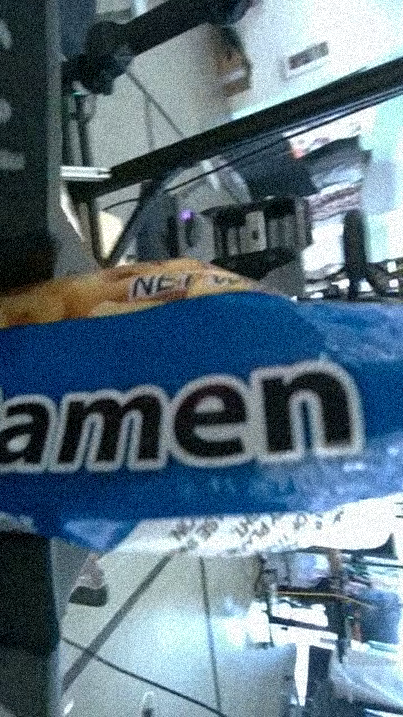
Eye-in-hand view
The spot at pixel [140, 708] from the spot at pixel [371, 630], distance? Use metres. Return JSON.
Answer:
{"estimate_m": 3.47}
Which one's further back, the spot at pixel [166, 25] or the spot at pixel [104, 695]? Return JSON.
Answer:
{"estimate": "spot at pixel [104, 695]"}
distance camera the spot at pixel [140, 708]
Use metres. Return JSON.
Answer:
{"estimate_m": 2.12}
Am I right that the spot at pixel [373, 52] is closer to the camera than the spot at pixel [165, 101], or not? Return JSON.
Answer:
{"estimate": false}
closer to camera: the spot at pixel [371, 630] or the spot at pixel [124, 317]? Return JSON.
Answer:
{"estimate": "spot at pixel [124, 317]"}
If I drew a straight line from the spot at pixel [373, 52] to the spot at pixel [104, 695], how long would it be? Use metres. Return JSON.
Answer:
{"estimate_m": 6.50}
